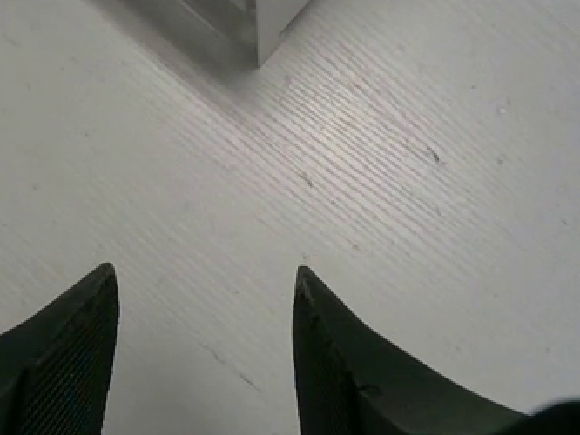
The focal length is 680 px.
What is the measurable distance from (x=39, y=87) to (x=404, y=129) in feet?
0.586

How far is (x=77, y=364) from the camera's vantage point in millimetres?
108

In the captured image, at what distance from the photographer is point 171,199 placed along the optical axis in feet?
1.063

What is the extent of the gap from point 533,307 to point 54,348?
0.274 metres

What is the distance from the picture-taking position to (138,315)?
0.320 meters

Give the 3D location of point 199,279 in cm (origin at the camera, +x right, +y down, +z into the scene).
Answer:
(-4.3, 2.9, 32.2)

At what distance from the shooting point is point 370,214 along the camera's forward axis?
327mm

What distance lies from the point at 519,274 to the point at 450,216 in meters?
0.042

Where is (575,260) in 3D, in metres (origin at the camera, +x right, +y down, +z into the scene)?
(0.132, 0.020, 0.329)

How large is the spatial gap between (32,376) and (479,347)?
271 millimetres

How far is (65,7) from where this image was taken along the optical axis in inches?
12.87

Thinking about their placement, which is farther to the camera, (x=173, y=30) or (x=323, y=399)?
(x=173, y=30)

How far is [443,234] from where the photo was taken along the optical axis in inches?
12.90

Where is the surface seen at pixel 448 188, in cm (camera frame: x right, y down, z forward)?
(7.4, -1.4, 32.9)

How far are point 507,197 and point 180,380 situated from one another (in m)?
0.176

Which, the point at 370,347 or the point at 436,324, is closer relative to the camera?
the point at 370,347

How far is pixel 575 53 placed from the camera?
13.18 inches

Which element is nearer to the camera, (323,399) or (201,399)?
(323,399)

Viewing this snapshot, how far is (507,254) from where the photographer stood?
1.076 ft

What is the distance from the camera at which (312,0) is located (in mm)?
332

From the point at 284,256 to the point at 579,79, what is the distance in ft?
0.536
